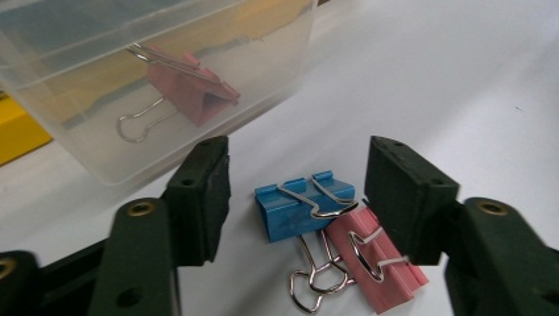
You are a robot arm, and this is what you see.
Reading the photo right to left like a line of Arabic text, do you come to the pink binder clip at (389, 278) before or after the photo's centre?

before

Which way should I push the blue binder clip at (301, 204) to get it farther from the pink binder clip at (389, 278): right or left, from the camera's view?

left

